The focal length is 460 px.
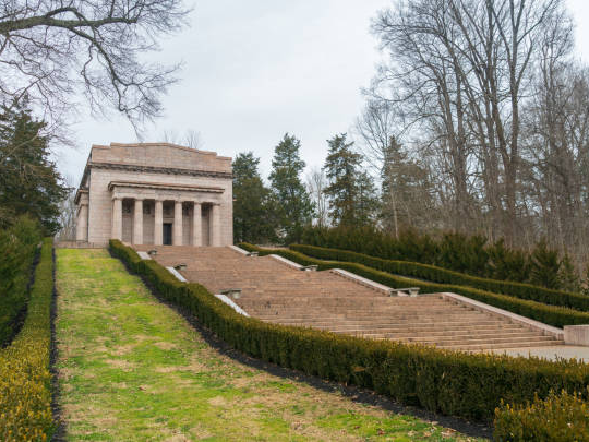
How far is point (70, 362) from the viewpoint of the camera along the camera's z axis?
909 centimetres

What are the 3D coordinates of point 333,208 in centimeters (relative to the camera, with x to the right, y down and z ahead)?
(431, -134, 5157)

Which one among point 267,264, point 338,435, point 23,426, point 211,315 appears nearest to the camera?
point 23,426

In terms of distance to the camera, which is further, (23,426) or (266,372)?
(266,372)

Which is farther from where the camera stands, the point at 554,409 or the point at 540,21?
the point at 540,21

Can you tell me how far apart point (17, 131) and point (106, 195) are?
26.2m

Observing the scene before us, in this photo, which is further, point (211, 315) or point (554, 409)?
point (211, 315)

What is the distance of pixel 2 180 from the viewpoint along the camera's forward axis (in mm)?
35363

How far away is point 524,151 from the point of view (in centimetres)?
2734

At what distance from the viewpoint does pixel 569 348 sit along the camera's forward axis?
1217cm

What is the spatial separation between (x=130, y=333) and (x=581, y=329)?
1211cm

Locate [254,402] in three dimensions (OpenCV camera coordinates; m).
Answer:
(-0.61, 2.75, 6.98)

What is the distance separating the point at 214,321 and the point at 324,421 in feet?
20.1

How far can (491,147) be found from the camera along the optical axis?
64.9 feet

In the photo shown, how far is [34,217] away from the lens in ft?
121

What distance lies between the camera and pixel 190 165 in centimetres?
4096

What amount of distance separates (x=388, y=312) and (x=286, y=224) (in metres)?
34.6

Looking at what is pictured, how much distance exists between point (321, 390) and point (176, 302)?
8.36m

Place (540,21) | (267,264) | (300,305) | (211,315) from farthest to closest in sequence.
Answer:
1. (267,264)
2. (540,21)
3. (300,305)
4. (211,315)

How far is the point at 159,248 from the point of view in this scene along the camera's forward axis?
29875 millimetres

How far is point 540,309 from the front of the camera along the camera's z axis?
580 inches

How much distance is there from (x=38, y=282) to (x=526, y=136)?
84.5ft

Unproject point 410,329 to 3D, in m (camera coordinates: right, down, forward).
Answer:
(3.17, 2.95, 12.63)
